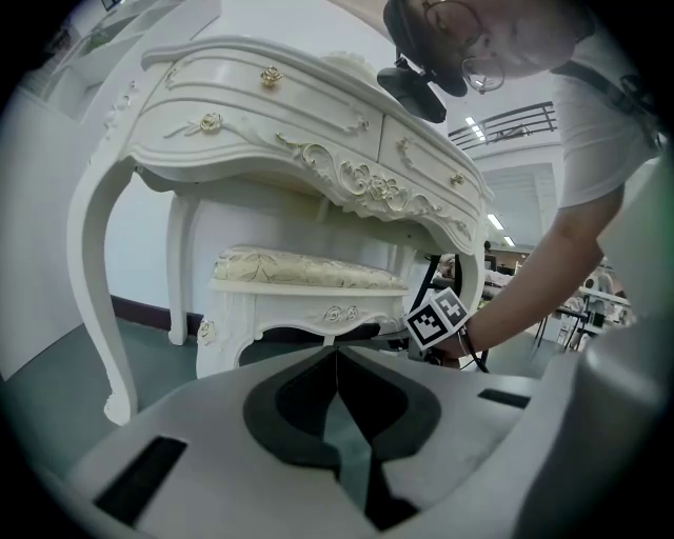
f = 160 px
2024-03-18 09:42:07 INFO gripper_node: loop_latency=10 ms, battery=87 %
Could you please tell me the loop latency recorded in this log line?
10 ms
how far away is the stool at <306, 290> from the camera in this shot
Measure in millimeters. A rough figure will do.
196 millimetres
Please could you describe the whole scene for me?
A wide-angle view shows an ornate white piece of furniture with curved legs, carved decoration and drawers, with a matching cushioned seat beneath it. A person in a white top leans in from the right, and the gripper's grey and black parts fill the foreground. Behind them is a bright indoor space with ceiling lights and more items in the distance.
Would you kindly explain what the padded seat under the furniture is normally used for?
It is normally used for sitting on.
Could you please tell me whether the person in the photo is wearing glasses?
Yes, the person is wearing glasses.
